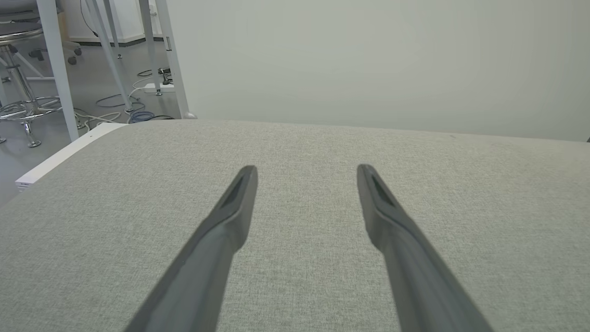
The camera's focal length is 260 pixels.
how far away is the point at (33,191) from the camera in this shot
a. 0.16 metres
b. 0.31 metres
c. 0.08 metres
b
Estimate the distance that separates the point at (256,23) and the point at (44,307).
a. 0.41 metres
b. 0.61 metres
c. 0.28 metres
b
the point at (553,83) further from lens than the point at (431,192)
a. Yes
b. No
a
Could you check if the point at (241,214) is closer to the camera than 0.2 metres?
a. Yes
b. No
a
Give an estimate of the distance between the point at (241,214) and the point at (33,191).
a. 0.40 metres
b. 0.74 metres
a
